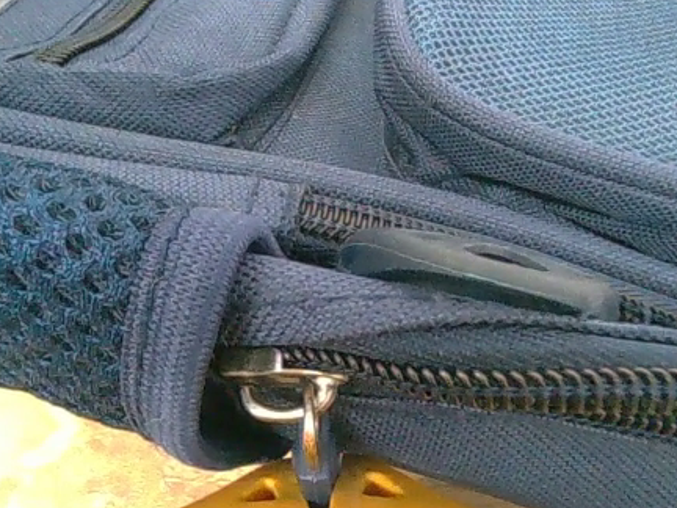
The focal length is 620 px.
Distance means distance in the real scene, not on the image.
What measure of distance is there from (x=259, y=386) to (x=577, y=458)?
41 millimetres

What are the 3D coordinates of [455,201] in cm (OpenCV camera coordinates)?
(1.8, -0.8, 9.4)

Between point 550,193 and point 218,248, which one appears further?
point 550,193

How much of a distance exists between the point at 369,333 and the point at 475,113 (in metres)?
0.05

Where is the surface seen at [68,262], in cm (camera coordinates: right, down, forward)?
(-2.7, 0.1, 6.1)

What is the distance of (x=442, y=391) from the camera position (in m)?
0.07

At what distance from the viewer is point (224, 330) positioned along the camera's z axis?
2.76 inches

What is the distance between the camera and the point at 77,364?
6.6 cm

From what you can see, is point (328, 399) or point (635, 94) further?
point (635, 94)

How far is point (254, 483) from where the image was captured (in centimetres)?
8.1

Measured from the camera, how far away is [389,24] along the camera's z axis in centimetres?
11.1

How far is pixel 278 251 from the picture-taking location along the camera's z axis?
77 millimetres

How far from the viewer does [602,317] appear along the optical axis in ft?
0.25

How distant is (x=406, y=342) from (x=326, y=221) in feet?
0.07

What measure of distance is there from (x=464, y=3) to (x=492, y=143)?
3.3 cm

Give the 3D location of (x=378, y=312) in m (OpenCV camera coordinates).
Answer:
(0.005, 0.007, 0.071)

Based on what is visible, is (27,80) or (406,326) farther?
(27,80)

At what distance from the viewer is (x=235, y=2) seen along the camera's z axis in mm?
135

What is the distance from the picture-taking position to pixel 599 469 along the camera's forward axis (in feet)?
0.26

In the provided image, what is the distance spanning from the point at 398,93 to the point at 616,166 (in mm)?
38
